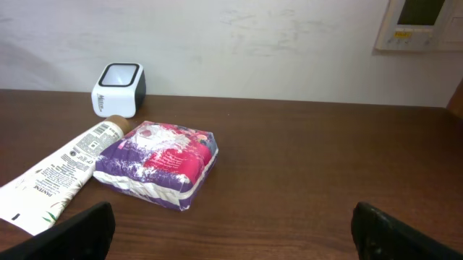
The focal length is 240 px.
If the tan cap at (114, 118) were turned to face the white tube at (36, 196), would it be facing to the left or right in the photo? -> left
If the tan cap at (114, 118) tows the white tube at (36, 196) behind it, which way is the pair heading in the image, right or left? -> right
